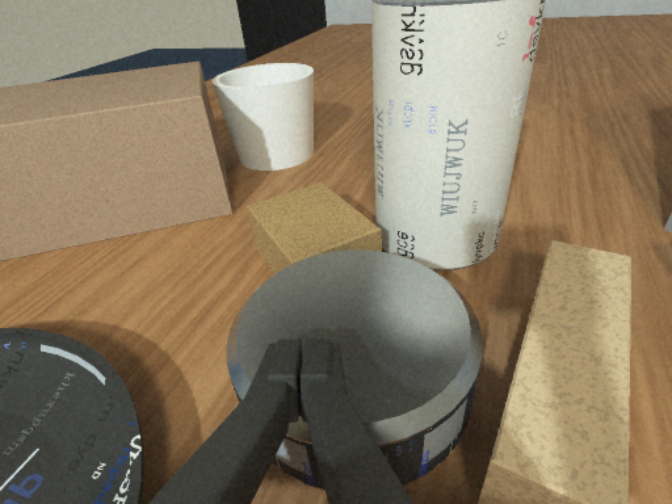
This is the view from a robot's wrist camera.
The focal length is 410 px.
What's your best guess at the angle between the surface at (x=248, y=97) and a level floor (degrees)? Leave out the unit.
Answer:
85
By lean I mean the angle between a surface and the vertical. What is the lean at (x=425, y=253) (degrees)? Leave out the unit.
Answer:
0
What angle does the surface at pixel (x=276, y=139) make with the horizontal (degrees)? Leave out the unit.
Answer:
83
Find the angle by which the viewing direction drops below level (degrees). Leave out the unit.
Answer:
36
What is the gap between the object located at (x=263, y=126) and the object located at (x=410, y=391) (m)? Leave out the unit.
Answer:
0.160
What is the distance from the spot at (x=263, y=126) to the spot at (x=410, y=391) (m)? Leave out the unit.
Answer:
0.237
